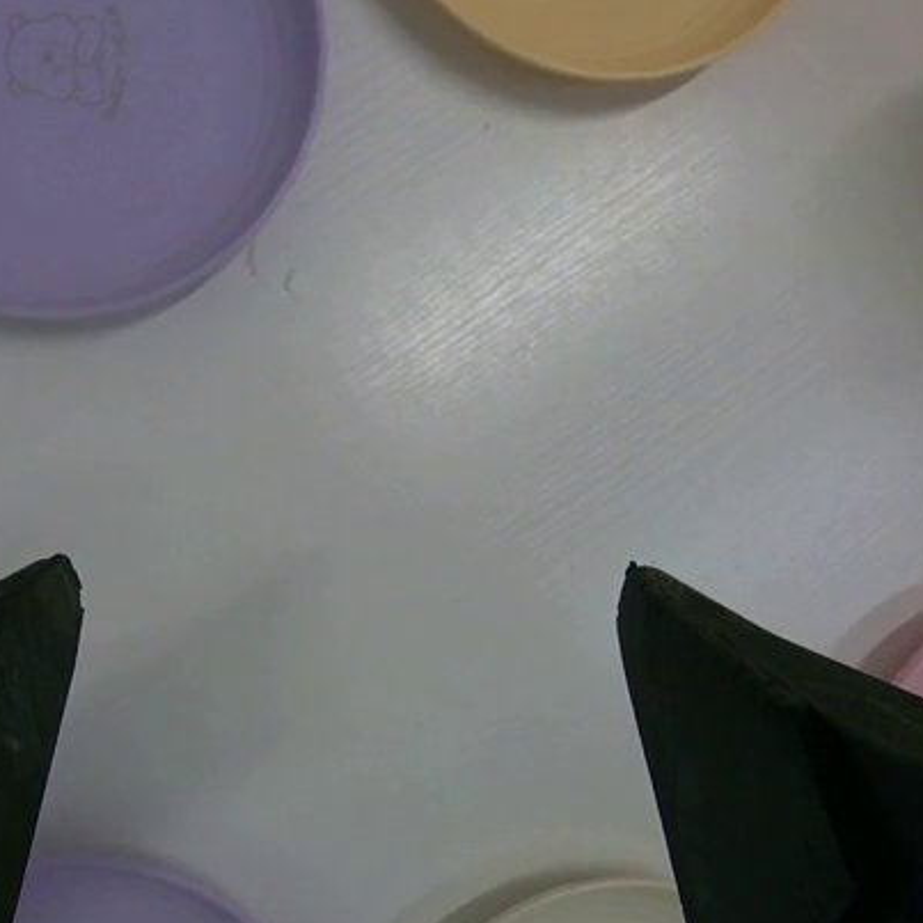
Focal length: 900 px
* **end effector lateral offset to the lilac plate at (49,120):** Left: 12 cm
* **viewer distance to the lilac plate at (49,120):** 33 cm
